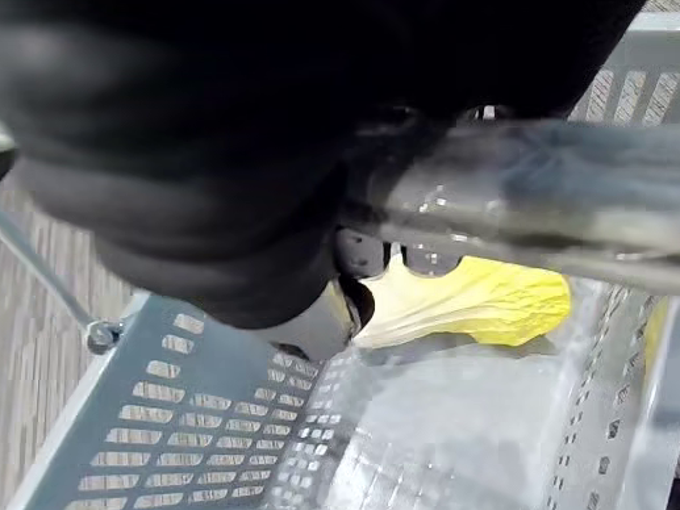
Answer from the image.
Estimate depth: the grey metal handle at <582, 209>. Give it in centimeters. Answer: 5.6 cm
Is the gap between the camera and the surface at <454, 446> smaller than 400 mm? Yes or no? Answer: yes
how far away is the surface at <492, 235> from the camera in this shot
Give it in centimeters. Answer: 6.4 cm
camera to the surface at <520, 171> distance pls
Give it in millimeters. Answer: 62 mm
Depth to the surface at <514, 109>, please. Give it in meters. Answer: 0.076 m
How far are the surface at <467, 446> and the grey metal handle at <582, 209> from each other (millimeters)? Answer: 303 mm
